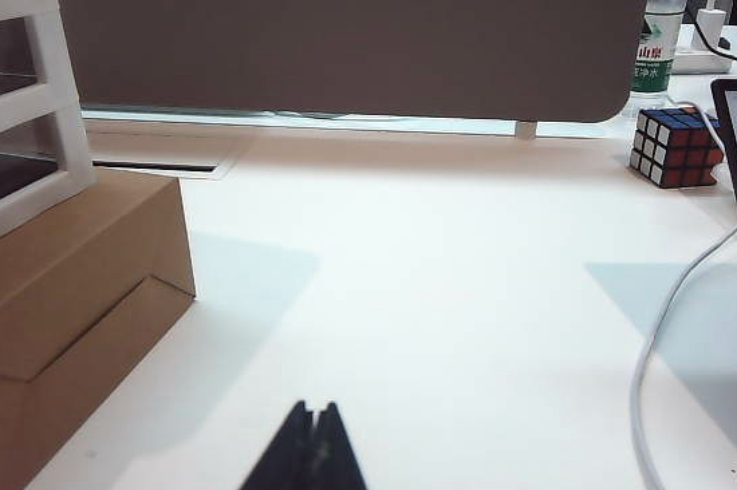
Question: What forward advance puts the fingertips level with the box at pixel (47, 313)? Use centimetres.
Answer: Something like 14.4 centimetres.

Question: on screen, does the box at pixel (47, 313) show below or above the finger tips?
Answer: In the camera image, the box at pixel (47, 313) is above the finger tips.

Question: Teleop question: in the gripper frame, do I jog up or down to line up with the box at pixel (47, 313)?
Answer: Go down.

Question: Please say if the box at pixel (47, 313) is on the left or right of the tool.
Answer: Confirmed: left.

